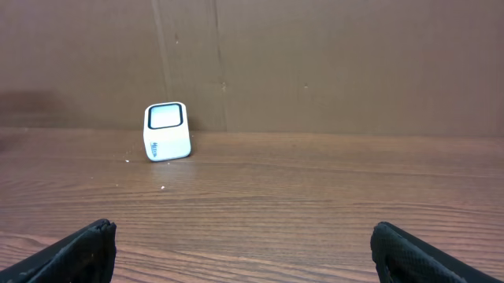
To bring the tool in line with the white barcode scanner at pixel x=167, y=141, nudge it left.
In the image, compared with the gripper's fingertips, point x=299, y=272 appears lower.
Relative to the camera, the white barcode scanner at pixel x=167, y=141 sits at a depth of 51 cm.
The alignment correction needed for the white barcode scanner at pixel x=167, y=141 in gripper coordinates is 17 cm left and 14 cm down.
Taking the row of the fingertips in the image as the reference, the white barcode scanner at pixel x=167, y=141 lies above it.
